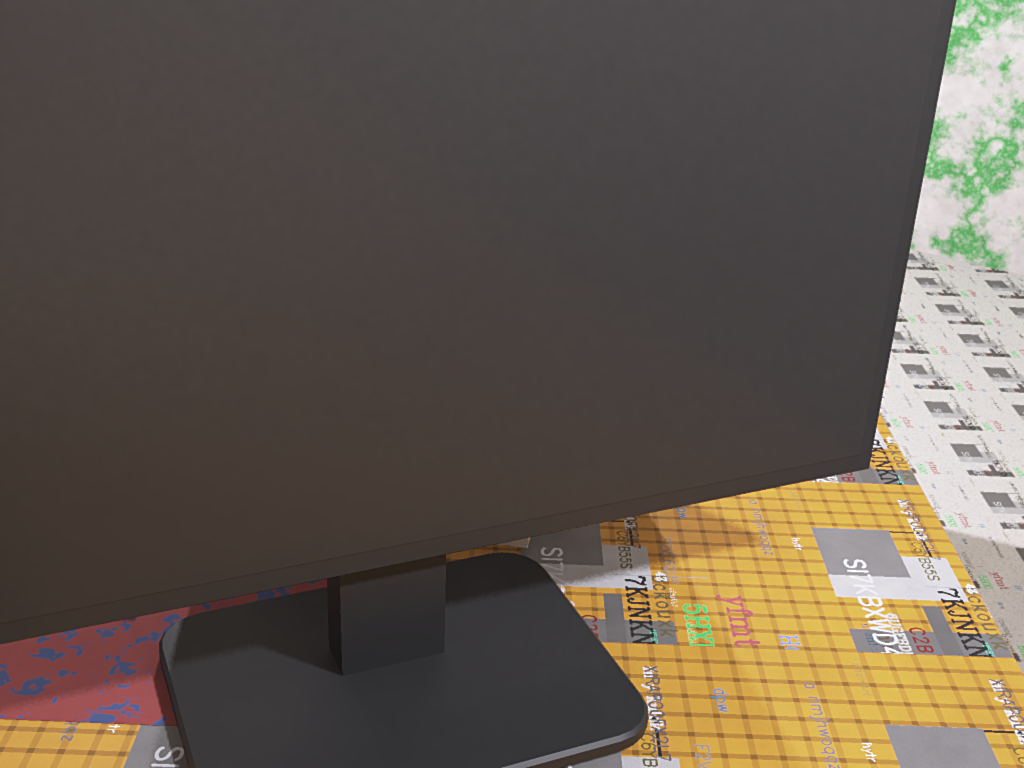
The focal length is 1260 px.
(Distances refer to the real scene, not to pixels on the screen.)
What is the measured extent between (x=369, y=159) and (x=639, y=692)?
0.991ft

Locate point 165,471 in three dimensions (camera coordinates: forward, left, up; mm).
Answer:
(537, 148, -37)

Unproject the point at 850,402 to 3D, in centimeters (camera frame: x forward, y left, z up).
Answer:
(68.2, -18.4, -1.0)

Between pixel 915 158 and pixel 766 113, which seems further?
pixel 915 158

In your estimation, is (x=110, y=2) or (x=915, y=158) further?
(x=915, y=158)

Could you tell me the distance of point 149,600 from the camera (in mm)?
561

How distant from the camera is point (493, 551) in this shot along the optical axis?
0.76 meters

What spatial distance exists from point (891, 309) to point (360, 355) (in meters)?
0.29

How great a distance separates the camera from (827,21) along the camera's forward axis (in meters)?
0.57

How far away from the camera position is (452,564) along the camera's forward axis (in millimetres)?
728

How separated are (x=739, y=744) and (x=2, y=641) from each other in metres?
0.35

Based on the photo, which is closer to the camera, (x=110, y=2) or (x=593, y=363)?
(x=110, y=2)

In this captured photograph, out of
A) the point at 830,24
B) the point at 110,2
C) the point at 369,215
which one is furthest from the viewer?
the point at 830,24

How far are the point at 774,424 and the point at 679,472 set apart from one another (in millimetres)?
59

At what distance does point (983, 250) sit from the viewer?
373.9cm

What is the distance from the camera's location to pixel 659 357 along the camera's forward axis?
61.7 cm

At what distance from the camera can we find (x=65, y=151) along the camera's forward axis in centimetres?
46.6

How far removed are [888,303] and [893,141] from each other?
90mm

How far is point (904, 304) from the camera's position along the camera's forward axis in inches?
135.86

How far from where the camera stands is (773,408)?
66.1cm

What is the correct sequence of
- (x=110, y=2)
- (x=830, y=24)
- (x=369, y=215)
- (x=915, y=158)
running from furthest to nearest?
(x=915, y=158) > (x=830, y=24) > (x=369, y=215) > (x=110, y=2)

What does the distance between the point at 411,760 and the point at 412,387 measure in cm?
17.4

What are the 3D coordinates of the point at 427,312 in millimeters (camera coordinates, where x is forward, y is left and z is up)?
(555, 37, 32)
